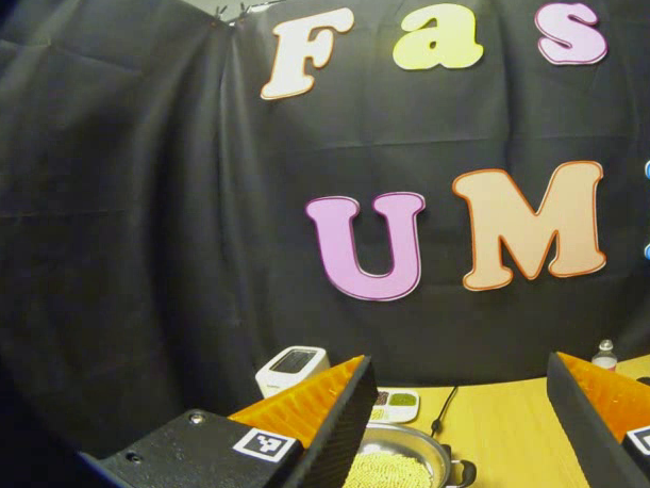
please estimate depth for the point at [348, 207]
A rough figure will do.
32 inches.
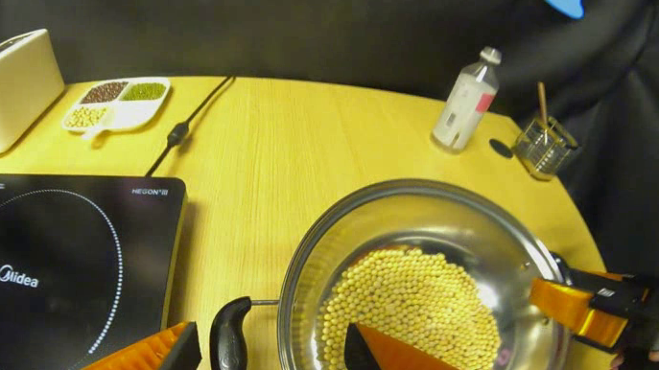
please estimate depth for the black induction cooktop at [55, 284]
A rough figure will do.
6 inches.
